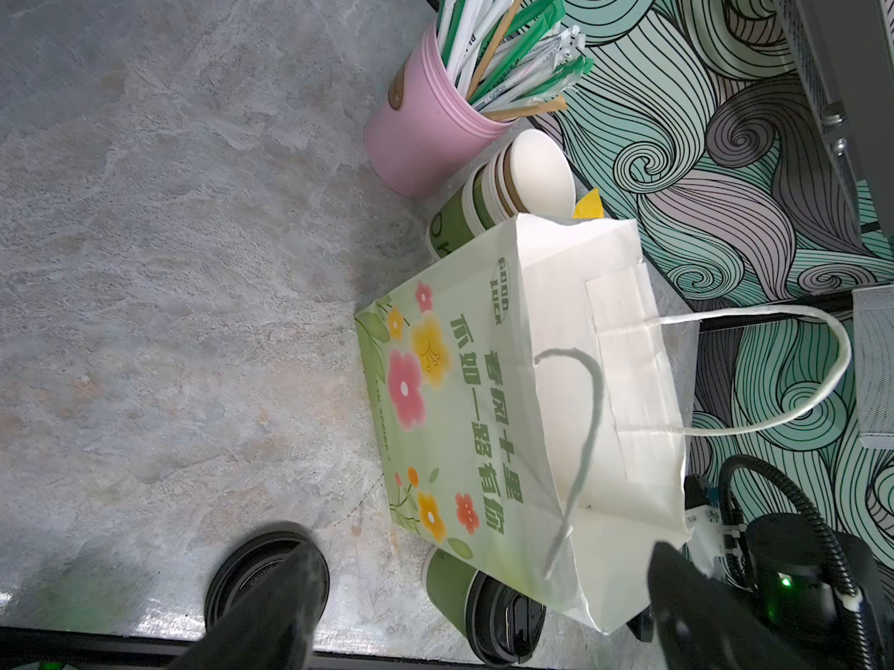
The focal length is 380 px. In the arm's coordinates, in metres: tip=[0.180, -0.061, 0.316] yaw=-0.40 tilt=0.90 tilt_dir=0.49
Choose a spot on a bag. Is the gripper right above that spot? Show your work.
Bag: at (521, 381)
Where the gripper would land: (267, 455)
Gap right in the picture ~ 0.074 m
Gap up in the picture ~ 0.048 m
Picture right, in the arm's axes = (cos(yaw), sin(yaw)) = (cos(-0.40), sin(-0.40)) = (0.921, -0.389)
Picture up, in the arm's axes = (-sin(yaw), cos(yaw)) = (0.389, 0.921)
Move = gap right * picture right + gap up * picture up = 0.074 * (0.921, -0.389) + 0.048 * (0.389, 0.921) = (0.087, 0.015) m
Target = tip + move = (0.180, -0.061) + (0.087, 0.015) = (0.267, -0.046) m
Length of the move = sqrt(0.087**2 + 0.015**2) = 0.088 m
Lined up (within 0.02 m)? 0.088 >= 0.02, so no
